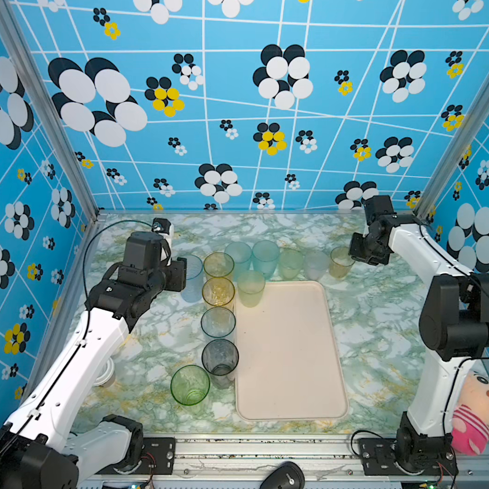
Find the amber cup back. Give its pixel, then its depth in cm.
(224, 265), 97.4 cm
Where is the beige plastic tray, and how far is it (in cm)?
(275, 364), 87.9 cm
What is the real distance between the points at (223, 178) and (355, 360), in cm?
69.0
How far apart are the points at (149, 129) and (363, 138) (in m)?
0.65
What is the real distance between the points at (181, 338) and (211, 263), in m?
0.22
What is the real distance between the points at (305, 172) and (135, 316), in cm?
79.9
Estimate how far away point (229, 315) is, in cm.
83.7
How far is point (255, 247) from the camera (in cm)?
100.0
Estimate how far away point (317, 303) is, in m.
1.01
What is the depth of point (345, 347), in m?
0.92
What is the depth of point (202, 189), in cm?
119.9
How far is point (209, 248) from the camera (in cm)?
113.2
